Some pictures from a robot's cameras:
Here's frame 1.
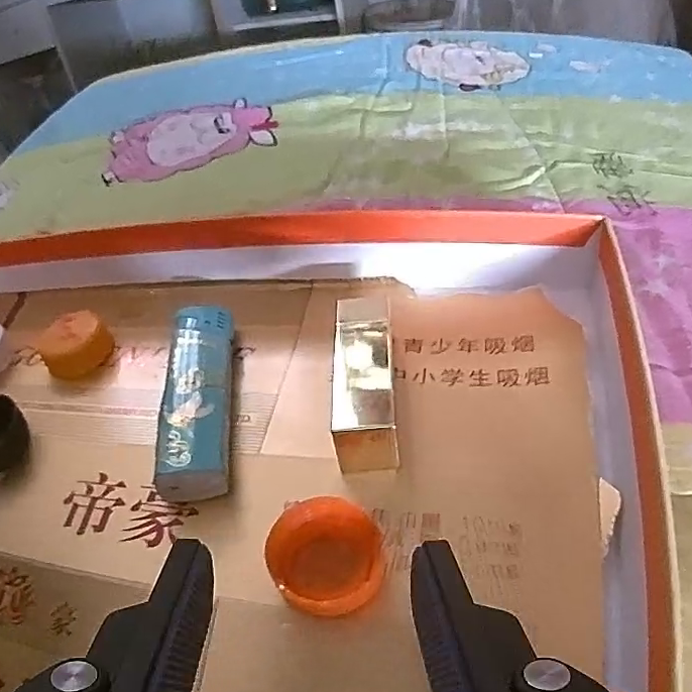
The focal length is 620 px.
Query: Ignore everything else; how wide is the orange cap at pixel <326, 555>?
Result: About 3.2cm, judging by the image.
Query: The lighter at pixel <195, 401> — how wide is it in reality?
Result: The lighter at pixel <195, 401>: about 2.4cm.
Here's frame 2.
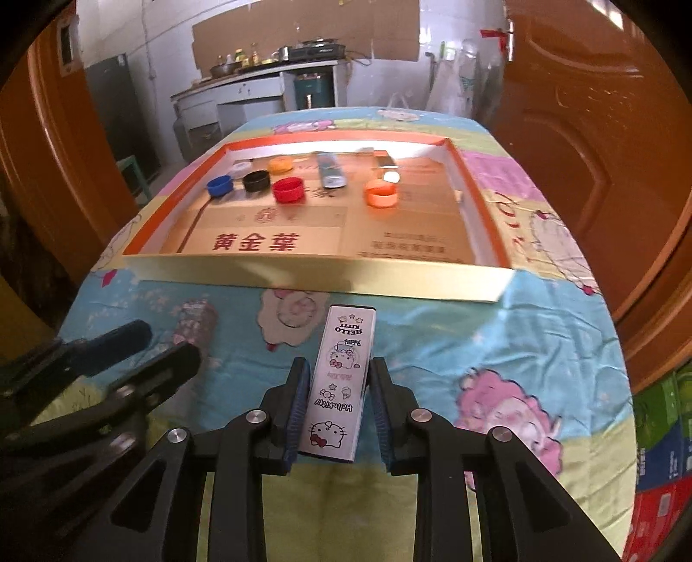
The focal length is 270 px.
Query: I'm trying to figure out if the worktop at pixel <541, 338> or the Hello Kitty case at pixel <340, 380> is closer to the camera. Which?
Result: The Hello Kitty case is the nearer one.
